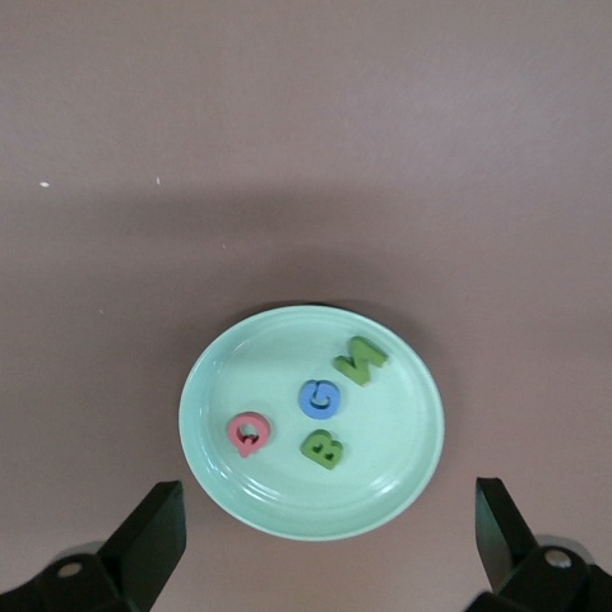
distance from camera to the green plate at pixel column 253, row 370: 38.0cm
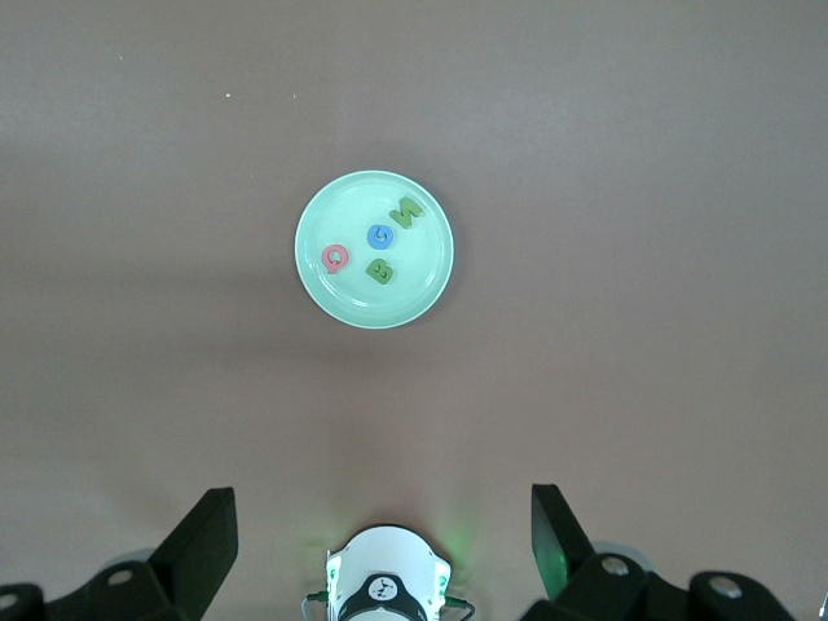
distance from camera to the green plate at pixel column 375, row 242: 64.4cm
